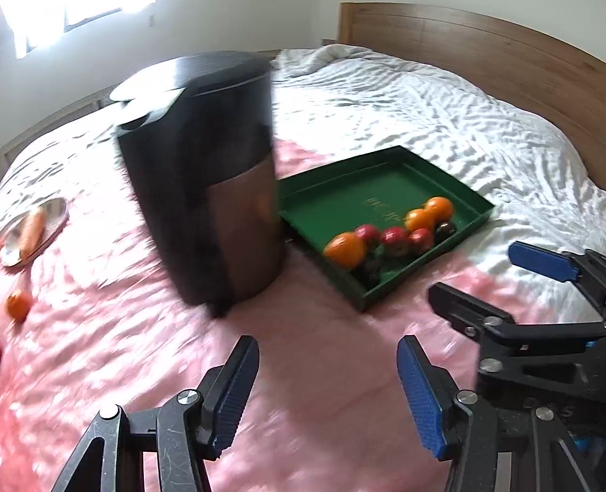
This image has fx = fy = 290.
Q1. How far does the green tray near (369, 187) lie from the point of view of this shot? (in cm) Tell me briefly.
A1. Around 44.7 cm.

Q2. How far does the tall dark kettle near (204, 178) lie from the point of view of this shot? (in cm) Tell me briefly.
A2. Around 19.1 cm.

Q3. How far does pixel (470, 351) lie from the point of view of this shot? (in cm) Tell me briefly.
A3. Around 21.1 cm.

Q4. How far does pixel (171, 387) lie from the point of view of this shot? (in cm) Tell me briefly.
A4. Around 20.0 cm.

